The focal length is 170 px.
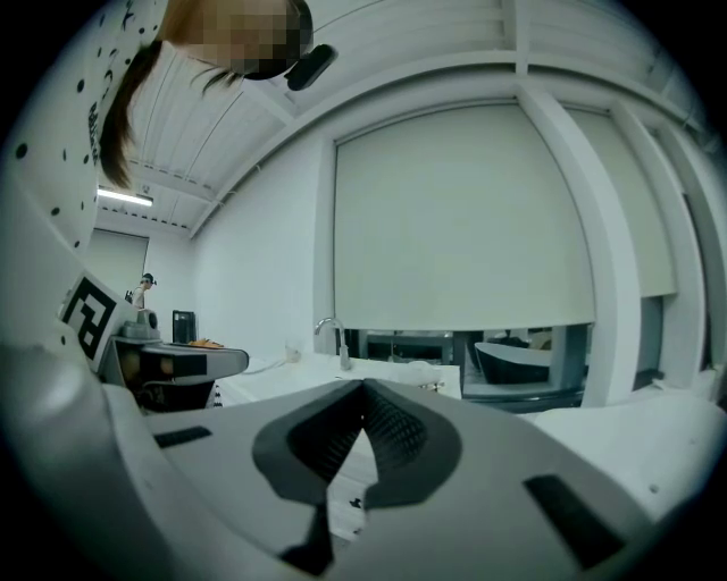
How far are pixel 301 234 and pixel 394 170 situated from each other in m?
0.76

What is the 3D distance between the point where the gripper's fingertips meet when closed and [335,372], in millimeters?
765

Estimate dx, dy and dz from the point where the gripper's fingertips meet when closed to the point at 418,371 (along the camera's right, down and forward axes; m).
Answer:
(0.201, 0.248, 0.475)

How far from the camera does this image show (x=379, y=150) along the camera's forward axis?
1.07 metres

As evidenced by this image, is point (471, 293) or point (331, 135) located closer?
point (471, 293)

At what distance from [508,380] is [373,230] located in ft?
5.29

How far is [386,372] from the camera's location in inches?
28.14

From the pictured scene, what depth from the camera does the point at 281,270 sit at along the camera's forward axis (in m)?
1.14

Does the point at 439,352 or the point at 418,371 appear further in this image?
the point at 439,352

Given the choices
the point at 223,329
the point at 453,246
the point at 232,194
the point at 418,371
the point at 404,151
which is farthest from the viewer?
the point at 232,194

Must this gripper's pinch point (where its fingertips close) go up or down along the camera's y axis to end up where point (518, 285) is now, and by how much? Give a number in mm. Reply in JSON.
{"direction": "up", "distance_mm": 75}

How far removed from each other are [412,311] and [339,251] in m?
0.63

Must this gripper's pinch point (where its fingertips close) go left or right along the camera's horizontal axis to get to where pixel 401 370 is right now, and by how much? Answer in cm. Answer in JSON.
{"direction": "right", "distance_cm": 15.4}

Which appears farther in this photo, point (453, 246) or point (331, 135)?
point (331, 135)

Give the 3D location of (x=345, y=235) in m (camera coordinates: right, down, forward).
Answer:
(-0.135, -0.372, 1.134)

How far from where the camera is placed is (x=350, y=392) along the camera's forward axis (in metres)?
0.10

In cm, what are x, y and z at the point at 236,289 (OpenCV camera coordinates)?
(-126.1, 0.0, 145.1)

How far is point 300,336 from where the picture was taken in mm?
1016

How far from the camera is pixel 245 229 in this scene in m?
1.47

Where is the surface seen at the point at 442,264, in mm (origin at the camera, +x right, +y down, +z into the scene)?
(405, -132, 858)

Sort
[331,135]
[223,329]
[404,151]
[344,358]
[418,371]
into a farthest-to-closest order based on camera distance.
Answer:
[223,329]
[331,135]
[404,151]
[344,358]
[418,371]

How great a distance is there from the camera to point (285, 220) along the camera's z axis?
1173 mm

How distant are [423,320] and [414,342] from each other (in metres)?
0.63

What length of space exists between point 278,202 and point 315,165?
1.402ft

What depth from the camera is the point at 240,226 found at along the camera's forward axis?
155.2 centimetres

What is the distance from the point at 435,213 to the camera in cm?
88.4

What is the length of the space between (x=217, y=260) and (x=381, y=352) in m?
2.28
